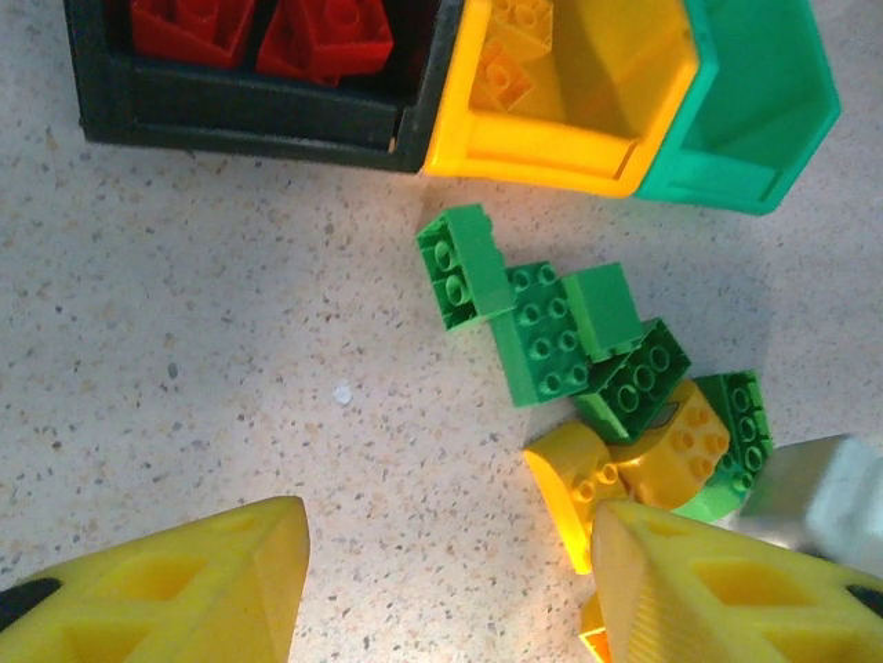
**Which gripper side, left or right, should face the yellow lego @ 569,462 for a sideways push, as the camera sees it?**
Right.

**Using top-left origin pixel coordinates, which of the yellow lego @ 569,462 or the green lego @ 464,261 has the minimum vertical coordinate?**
The green lego.

